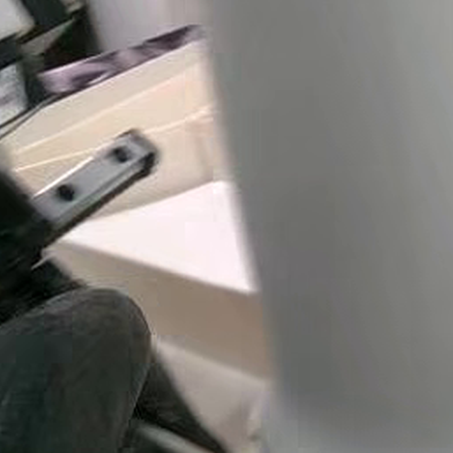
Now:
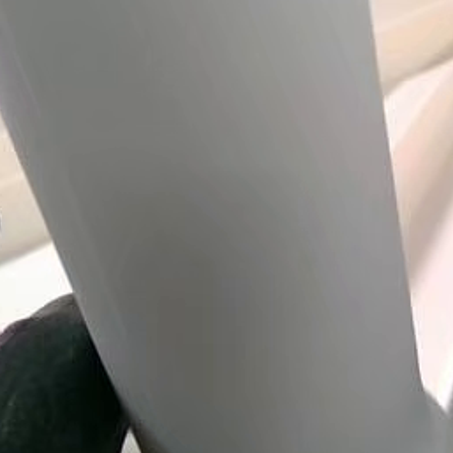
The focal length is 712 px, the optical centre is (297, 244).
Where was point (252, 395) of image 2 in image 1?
[395, 289]
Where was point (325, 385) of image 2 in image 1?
out of view
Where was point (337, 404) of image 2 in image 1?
out of view
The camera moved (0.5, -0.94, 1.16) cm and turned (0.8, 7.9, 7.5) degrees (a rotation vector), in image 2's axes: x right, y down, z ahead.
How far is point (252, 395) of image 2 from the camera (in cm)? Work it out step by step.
Same point in image 1: (395, 289)
Lens distortion: small
With the camera's turn undone = (395, 289) rotated by (-0.8, -7.9, -7.5) degrees = (302, 292)
Parallax in y = 292 - 395 = -103 px
Pixels from centre = 292 - 244 = 48 px
Depth = (focal length × move down - pixels from centre × move ahead) / parallax = (712 × (-0.94) - 48 × 1.16) / (-103) = (-669.28 - 55.68) / (-103) = -724.96 / (-103) = 7.0 cm
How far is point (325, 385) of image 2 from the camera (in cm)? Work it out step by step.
Same point in image 1: out of view, so can't triangulate
Depth by eye ≈ 7.2 cm
